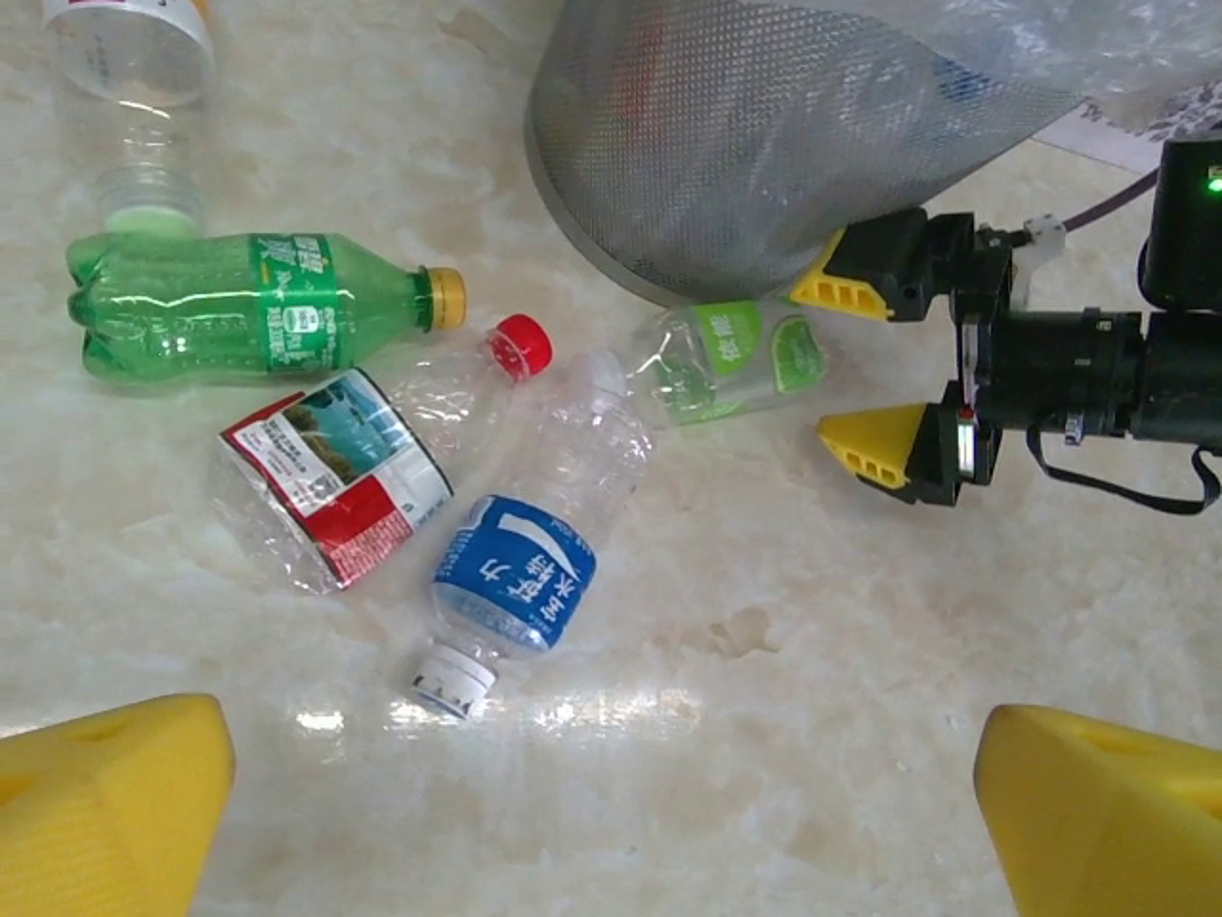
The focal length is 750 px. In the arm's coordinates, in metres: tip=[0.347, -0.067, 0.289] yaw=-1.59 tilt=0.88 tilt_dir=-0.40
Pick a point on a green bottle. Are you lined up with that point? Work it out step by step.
Green bottle: pixel (235, 304)
Going straight down, the gripper lands at: (344, 731)
Offset right in the picture ≈ -0.069 m
Offset up in the picture ≈ 0.162 m
Picture right, in the arm's axes = (cos(yaw), sin(yaw)) = (cos(-1.59), sin(-1.59)) = (-0.019, -1.000)
Picture up, in the arm's axes = (-sin(yaw), cos(yaw)) = (1.000, -0.019)
Move = offset right · picture right + offset up · picture up = -0.069 · (-0.019, -1.000) + 0.162 · (1.000, -0.019) = (0.163, 0.066) m
Target = tip + move = (0.347, -0.067) + (0.163, 0.066) = (0.510, -0.001) m
Distance to move = √(0.163² + 0.066²) = 0.176 m
Lined up (within 0.02 m)? 0.176 ≥ 0.02, so no
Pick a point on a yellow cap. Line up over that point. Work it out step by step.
Yellow cap: pixel (447, 281)
Going straight down, the gripper lands at: (344, 731)
Offset right in the picture ≈ 0.017 m
Offset up in the picture ≈ 0.202 m
Picture right, in the arm's axes = (cos(yaw), sin(yaw)) = (cos(-1.59), sin(-1.59)) = (-0.019, -1.000)
Picture up, in the arm's axes = (-sin(yaw), cos(yaw)) = (1.000, -0.019)
Move = offset right · picture right + offset up · picture up = 0.017 · (-0.019, -1.000) + 0.202 · (1.000, -0.019) = (0.202, -0.021) m
Target = tip + move = (0.347, -0.067) + (0.202, -0.021) = (0.549, -0.088) m
Distance to move = √(0.202² + (-0.021)²) = 0.203 m
Lined up before moving (within 0.02 m)? 0.203 ≥ 0.02, so no
